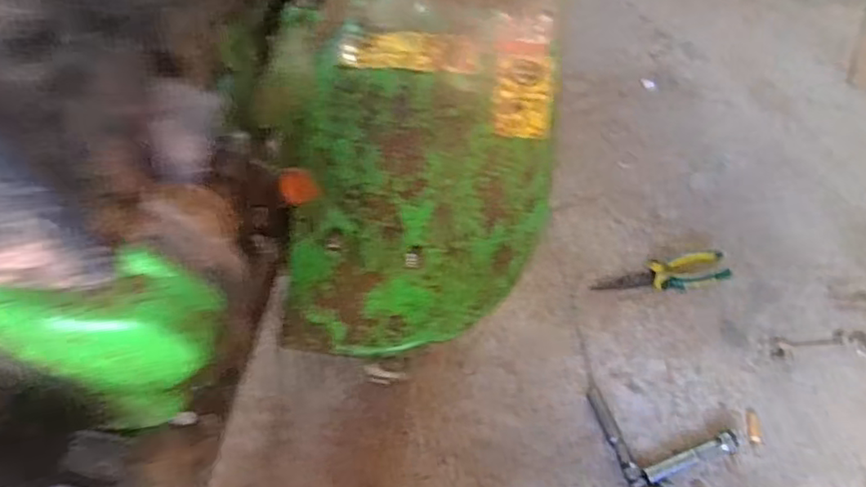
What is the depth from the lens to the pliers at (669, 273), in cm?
95.2
